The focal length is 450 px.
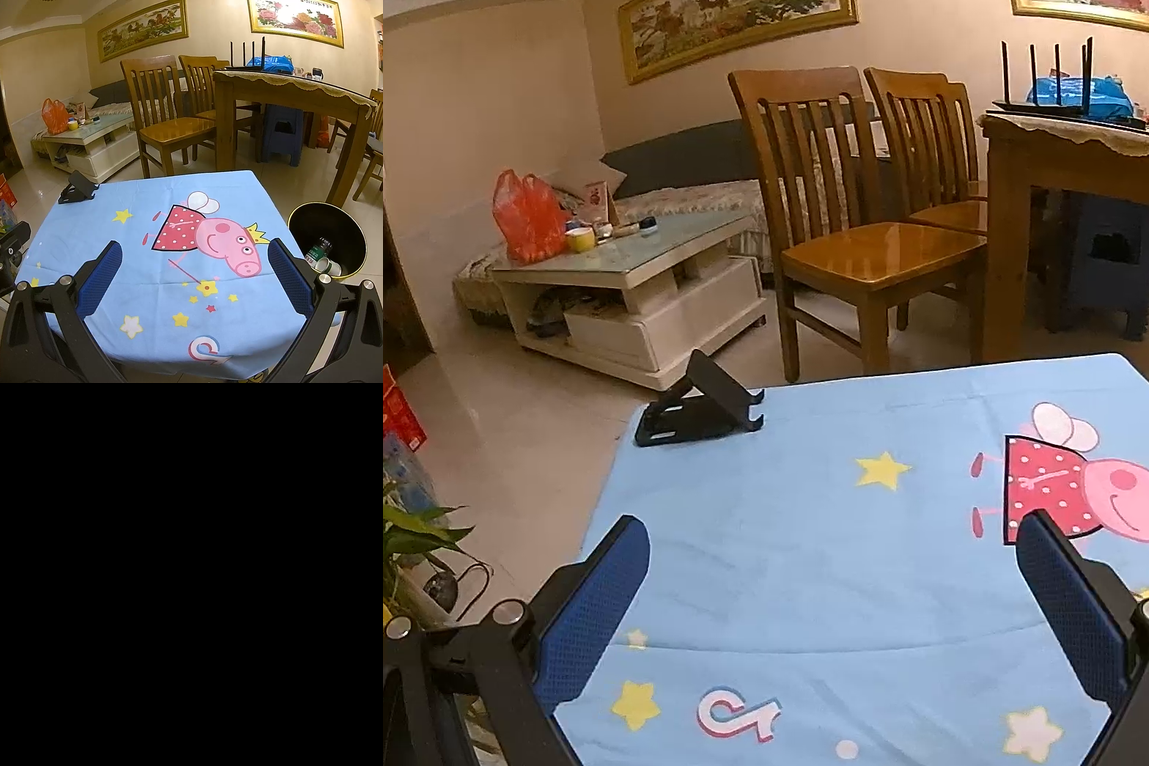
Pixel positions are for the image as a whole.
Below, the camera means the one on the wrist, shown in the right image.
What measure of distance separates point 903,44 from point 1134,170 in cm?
185.0

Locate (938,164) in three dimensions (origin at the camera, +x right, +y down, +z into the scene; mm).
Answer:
(571, -767, 1336)

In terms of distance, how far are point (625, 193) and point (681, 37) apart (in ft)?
4.05

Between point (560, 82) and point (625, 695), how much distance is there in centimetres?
393.5

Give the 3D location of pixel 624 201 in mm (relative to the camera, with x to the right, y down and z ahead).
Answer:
(-1032, -1276, 2888)

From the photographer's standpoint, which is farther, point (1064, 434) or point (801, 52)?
point (801, 52)

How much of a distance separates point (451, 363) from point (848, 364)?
2.34 m

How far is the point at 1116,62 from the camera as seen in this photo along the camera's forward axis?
123.0 cm

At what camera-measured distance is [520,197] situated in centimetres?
158.9

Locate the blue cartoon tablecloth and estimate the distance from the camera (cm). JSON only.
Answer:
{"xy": [827, 510], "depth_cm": 36.2}

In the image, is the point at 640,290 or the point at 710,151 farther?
the point at 710,151

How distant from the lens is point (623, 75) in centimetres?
279.1

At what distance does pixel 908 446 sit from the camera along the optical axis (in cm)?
40.5

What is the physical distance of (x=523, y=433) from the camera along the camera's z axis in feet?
4.72

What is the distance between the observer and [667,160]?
2.77 metres

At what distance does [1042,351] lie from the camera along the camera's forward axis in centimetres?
128.2

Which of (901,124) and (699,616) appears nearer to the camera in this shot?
(699,616)

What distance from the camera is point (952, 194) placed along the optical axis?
1.41 metres
